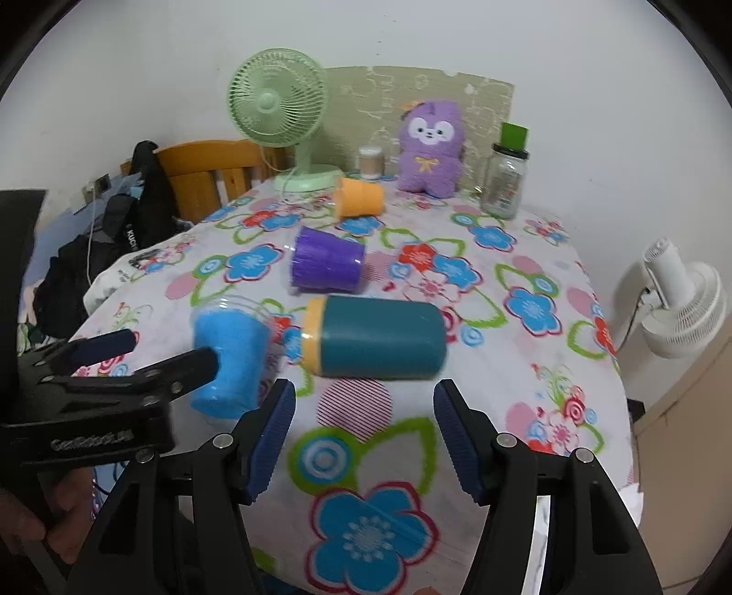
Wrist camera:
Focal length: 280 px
What's the camera depth reading for the point at 190,250? Measure in cm. Reply in plain English.
It's roughly 39.7 centimetres from the lens.

camera to the point at 423,250 distance pls
Measure in cm. Reply in plain English.
Roughly 37.9 centimetres from the viewpoint.

Roughly how much farther back than the point at 294,229 is the point at 378,123? Measure in cm. Reply in plain English.
Around 12.7 centimetres, I think.

Of the two, the point at 271,283 and the point at 472,219, which is closest to the camera? Reply in plain English.
I'd say the point at 271,283.

Distance, the point at 300,179 to the point at 378,123? Measure in cm. Reply in plain English.
They're about 23.0 centimetres apart.

How far is the point at 300,179 from me, looking through this camera? Measure in cm. Reply in plain English.
56.6 centimetres, roughly.

